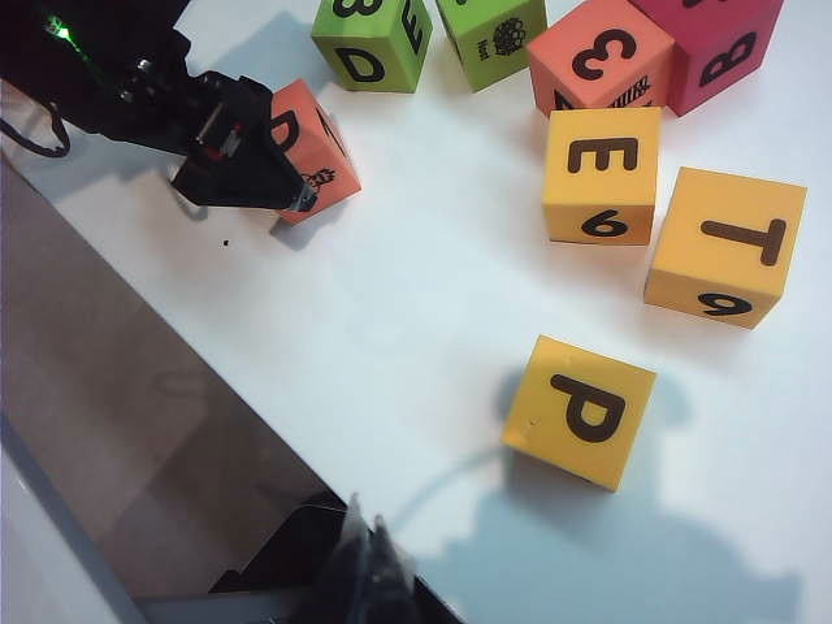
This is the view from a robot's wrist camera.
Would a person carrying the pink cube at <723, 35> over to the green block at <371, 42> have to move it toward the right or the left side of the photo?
left
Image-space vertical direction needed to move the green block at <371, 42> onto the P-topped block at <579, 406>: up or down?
down
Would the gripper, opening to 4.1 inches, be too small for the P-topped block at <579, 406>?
No.
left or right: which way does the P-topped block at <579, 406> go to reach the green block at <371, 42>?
left
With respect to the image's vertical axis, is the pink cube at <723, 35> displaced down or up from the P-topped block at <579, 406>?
up
